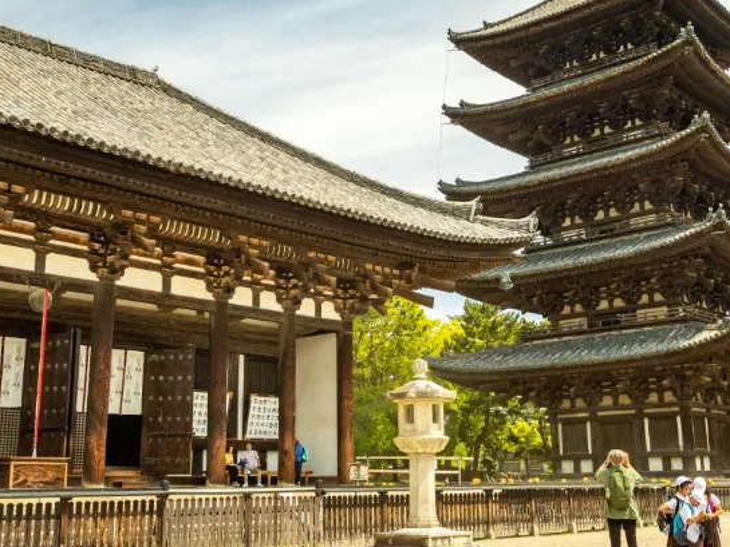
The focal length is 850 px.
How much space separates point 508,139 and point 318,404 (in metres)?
18.9

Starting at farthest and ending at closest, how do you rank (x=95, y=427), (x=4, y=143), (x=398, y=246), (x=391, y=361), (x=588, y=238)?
(x=391, y=361) → (x=588, y=238) → (x=398, y=246) → (x=95, y=427) → (x=4, y=143)

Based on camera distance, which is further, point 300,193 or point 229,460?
point 229,460

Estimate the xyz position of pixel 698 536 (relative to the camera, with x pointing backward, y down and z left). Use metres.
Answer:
(-10.11, 3.15, -3.98)

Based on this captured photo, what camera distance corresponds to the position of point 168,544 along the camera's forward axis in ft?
40.4

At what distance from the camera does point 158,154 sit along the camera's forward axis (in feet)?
40.6

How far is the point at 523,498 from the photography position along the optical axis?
1842cm

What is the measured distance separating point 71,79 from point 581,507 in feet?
49.0

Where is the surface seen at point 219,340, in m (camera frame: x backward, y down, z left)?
(-14.68, 1.16, 2.53)

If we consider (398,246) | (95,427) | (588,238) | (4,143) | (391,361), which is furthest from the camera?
(391,361)

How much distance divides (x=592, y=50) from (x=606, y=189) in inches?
235

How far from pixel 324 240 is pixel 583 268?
1454 cm

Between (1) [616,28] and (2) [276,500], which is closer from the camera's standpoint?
(2) [276,500]

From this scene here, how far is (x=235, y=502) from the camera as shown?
13.2 metres

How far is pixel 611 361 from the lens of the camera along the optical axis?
1005 inches

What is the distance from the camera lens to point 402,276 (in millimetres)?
16755

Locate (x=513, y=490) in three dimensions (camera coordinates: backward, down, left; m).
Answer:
(-18.16, 4.65, -3.19)

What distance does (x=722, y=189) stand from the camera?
30333 millimetres

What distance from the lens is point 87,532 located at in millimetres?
11503

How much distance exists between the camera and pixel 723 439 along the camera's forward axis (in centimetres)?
2732

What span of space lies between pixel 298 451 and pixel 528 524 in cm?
540

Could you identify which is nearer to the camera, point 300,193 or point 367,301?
point 300,193

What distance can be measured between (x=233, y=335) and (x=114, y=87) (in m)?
5.66
